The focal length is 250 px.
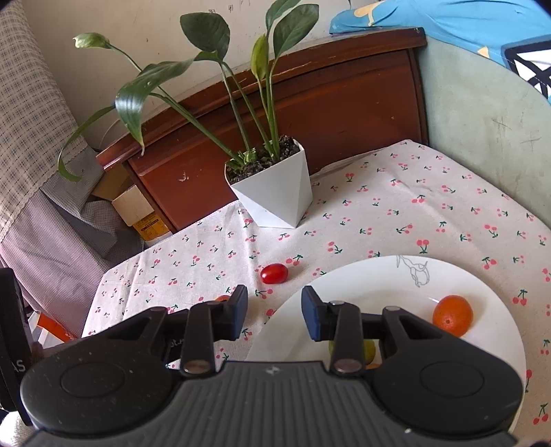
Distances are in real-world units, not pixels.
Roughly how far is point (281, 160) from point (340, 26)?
46.2 cm

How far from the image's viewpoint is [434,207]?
231mm

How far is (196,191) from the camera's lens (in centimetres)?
35.6

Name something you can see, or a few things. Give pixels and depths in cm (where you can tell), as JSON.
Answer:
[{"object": "red cherry tomato", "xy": [274, 273], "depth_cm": 24.1}, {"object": "greenish fruit", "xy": [370, 351]}, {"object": "white angular pot", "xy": [276, 193], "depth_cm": 27.1}, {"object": "white plate", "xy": [379, 275], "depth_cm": 19.2}]

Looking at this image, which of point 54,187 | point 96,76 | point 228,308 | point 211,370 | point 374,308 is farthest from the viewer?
point 96,76

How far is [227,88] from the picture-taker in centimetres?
25.6

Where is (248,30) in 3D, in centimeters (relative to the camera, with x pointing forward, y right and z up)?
(52.6, -6.0, 53.2)

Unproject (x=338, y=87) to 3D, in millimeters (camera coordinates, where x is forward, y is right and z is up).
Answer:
(294, 89, 190)

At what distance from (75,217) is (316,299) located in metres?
0.523

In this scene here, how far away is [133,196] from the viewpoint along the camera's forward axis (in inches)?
18.60

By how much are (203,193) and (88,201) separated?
1.025 ft

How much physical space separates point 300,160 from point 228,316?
7.93 inches

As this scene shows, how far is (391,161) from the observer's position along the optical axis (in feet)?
1.054

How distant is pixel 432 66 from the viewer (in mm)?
259

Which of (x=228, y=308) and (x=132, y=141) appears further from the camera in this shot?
(x=132, y=141)

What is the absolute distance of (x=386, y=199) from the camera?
275 millimetres

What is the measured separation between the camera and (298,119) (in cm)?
31.6

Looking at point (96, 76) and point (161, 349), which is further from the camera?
point (96, 76)
